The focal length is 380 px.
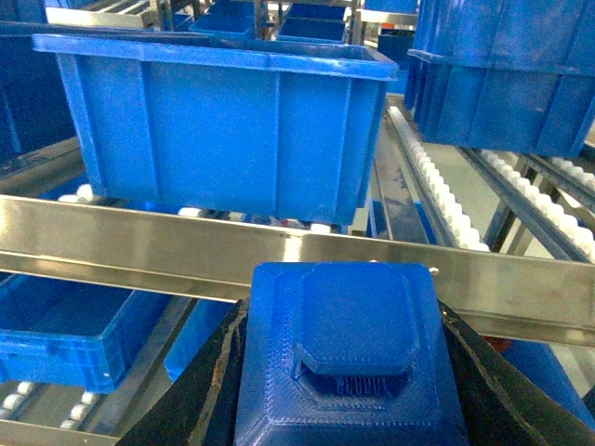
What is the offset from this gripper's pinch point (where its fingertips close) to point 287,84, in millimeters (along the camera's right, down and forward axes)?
(-26, -161, 250)

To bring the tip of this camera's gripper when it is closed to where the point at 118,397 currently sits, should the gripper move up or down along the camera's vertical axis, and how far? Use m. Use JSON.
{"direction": "down", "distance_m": 0.325}

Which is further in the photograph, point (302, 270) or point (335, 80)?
point (335, 80)

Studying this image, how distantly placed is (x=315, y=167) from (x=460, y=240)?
190mm

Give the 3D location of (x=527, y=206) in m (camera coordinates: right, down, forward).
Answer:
(0.335, -0.038, 0.565)

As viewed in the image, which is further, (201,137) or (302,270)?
(201,137)

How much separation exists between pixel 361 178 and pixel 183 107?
19.3 centimetres

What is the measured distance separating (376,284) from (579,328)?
0.395 metres

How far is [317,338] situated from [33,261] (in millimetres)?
447

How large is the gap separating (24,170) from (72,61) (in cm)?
16.9

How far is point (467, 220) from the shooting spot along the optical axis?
0.467 metres

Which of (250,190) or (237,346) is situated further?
(250,190)

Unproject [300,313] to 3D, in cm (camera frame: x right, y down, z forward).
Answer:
(-0.1, 1.7, 7.6)

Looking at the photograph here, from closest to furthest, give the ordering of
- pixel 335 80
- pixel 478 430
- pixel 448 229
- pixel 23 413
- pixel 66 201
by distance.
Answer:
pixel 478 430 < pixel 335 80 < pixel 66 201 < pixel 448 229 < pixel 23 413

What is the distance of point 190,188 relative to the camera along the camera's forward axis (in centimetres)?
41.4

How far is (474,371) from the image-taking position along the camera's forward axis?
0.231ft

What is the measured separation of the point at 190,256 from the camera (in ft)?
1.247

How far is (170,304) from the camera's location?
42.31 inches

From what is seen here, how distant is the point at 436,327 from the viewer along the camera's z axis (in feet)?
0.273

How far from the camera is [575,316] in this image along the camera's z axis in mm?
364

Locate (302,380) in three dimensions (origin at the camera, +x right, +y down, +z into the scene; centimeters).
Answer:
(-0.1, 2.7, 6.9)

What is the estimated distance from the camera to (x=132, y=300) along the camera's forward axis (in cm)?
85.2

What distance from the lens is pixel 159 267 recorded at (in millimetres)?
390

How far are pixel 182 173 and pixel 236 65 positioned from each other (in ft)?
0.437

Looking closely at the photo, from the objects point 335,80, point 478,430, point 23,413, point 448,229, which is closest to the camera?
point 478,430

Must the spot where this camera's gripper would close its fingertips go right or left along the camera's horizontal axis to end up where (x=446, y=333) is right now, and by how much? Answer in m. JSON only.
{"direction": "right", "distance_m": 0.022}

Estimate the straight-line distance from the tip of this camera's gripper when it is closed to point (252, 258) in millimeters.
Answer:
278
